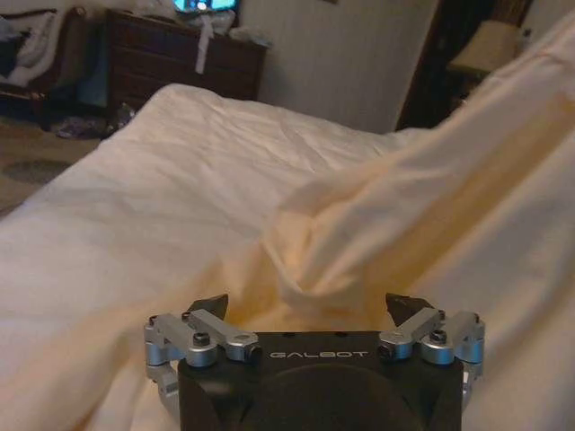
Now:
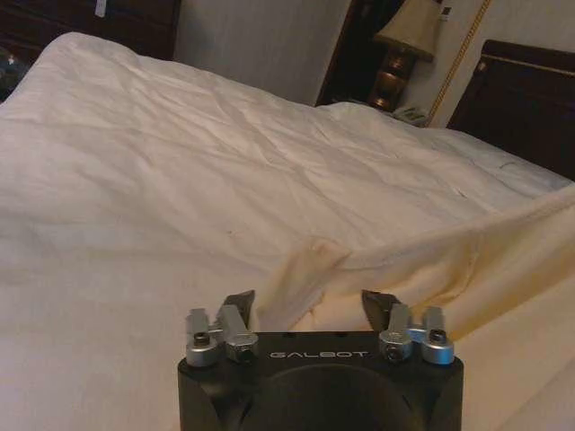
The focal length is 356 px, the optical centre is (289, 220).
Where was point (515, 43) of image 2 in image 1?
out of view
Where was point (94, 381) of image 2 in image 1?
[143, 276]
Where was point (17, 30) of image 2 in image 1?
[138, 90]
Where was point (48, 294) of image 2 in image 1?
[125, 232]
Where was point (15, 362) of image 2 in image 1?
[101, 259]
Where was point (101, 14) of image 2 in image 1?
[200, 71]
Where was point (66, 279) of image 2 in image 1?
[137, 226]
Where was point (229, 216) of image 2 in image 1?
[266, 204]
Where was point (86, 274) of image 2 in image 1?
[150, 225]
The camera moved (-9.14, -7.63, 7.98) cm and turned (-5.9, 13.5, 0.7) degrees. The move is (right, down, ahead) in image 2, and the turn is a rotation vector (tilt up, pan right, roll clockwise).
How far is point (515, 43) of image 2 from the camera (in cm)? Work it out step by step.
Same point in image 1: out of view, so can't triangulate
Estimated depth ≈ 192.8 cm
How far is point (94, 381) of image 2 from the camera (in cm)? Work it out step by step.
Same point in image 1: (143, 276)
Lens distortion: small
With the camera's turn undone = (143, 276) rotated by (5.9, -13.5, -0.7) degrees = (35, 246)
Disparity in y = 246 - 381 = -135 px
Pixels from centre = 246 - 220 = 26 px
Depth = (focal length × move down - pixels from centre × move ahead) / disparity = (356 × (-7.63) - 26 × 7.98) / (-135) = (-2716.28 - 207.48) / (-135) = -2923.76 / (-135) = 21.7 cm
